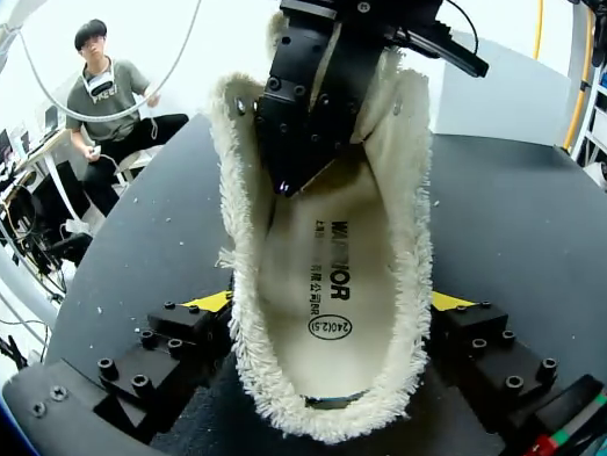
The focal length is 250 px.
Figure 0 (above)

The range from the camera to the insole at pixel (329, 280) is 11.0 cm.
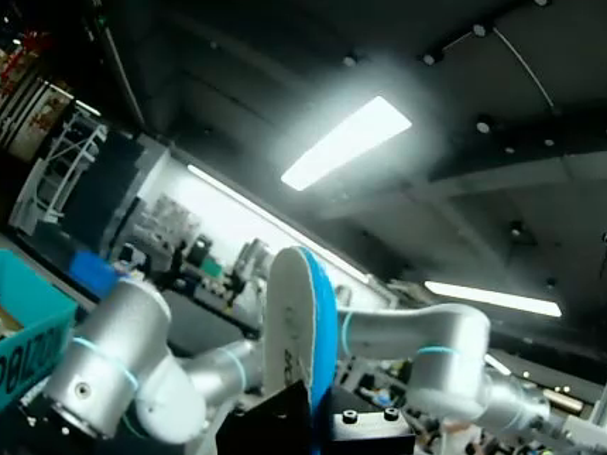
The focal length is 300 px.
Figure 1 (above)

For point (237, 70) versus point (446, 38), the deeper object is point (237, 70).
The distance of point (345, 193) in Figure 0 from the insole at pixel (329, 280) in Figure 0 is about 5.0 cm.
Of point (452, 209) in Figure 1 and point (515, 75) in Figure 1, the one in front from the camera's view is point (515, 75) in Figure 1.
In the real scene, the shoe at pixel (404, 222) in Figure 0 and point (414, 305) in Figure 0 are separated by 3.3 cm, point to point.
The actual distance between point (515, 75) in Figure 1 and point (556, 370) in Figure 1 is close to 515.9 cm.
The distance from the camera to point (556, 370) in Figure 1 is 348.3 cm.
